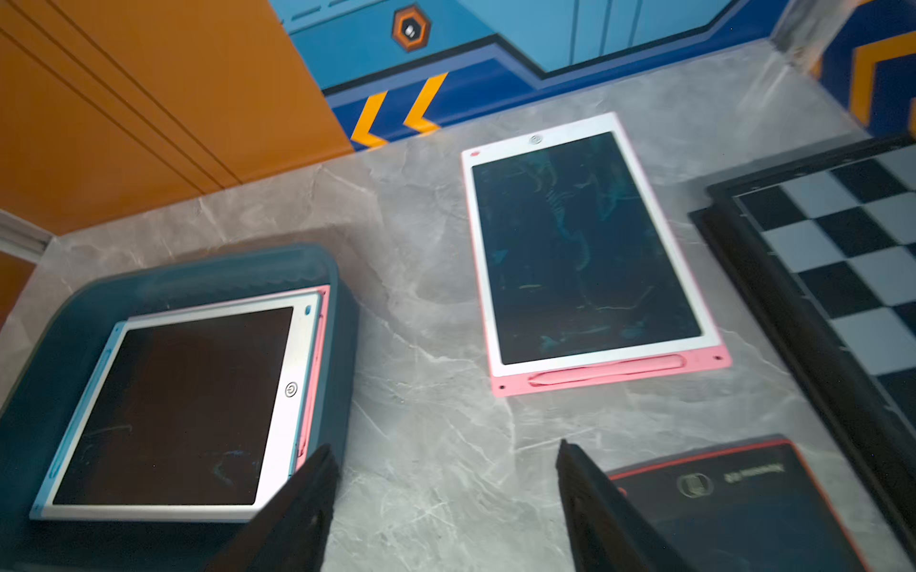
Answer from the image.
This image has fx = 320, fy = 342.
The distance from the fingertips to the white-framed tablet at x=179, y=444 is 35 centimetres.
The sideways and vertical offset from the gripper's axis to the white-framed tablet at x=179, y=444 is 26 centimetres to the left and 18 centimetres down.
